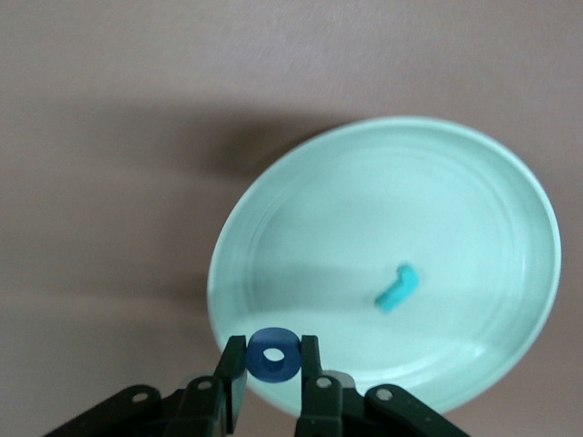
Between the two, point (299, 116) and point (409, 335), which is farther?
point (409, 335)

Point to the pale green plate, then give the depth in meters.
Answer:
(345, 218), 0.199 meters

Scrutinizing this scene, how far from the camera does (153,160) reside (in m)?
0.187

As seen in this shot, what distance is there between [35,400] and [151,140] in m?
0.203

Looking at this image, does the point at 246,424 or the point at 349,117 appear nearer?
the point at 349,117

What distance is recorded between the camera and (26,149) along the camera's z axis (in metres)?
0.182

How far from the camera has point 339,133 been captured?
16.4cm

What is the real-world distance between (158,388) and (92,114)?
182 millimetres

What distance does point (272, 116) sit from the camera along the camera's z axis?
182mm

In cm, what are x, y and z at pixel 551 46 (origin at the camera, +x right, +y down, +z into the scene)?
(12.9, -8.8, 17.6)

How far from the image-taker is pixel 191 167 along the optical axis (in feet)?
0.621

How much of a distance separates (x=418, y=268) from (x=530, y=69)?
0.120 m

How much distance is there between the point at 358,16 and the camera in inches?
6.59

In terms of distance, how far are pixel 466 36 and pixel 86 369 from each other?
11.80 inches

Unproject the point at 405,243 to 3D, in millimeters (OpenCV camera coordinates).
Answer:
(65, 12, 207)

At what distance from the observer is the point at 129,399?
10.7 centimetres

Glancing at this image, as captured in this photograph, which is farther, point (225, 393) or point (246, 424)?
point (246, 424)

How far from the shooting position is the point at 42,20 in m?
0.162
